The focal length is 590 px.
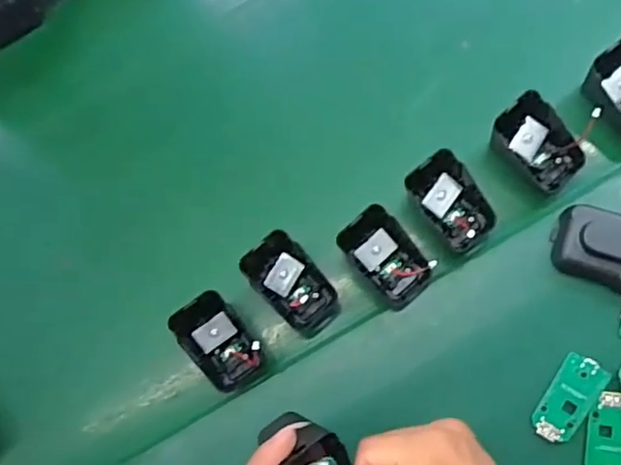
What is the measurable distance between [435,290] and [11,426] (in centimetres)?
34.3

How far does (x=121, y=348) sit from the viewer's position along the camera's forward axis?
24.95 inches

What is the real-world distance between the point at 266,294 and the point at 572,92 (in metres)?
0.286

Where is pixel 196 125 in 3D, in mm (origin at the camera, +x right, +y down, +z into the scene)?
(-119, -110, 660)

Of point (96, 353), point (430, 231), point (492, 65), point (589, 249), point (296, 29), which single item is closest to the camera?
point (589, 249)

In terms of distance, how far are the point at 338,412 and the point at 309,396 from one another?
26 millimetres

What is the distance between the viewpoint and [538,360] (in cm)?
40.8

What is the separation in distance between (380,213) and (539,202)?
0.409 feet

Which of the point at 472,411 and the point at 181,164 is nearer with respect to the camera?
the point at 472,411

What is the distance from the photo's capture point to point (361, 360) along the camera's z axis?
435mm

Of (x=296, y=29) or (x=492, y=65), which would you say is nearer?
(x=492, y=65)

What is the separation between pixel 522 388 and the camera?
40.4 cm

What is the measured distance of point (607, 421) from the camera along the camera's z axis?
38.7 centimetres

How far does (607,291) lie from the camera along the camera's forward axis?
415 mm

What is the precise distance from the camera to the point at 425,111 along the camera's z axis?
0.511 metres

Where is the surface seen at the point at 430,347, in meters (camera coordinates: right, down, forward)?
(0.090, 0.086, 0.429)

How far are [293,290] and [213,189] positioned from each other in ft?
0.889

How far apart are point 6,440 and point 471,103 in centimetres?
45.2

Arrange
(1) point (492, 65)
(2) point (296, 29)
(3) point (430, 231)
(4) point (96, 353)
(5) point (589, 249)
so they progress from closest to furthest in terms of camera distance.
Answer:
(5) point (589, 249), (3) point (430, 231), (1) point (492, 65), (4) point (96, 353), (2) point (296, 29)

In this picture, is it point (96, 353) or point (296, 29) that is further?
point (296, 29)

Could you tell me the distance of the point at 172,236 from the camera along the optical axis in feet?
2.174

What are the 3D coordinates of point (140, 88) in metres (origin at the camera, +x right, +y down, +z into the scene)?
(-0.169, -0.140, 0.632)

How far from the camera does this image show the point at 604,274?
40.8 cm
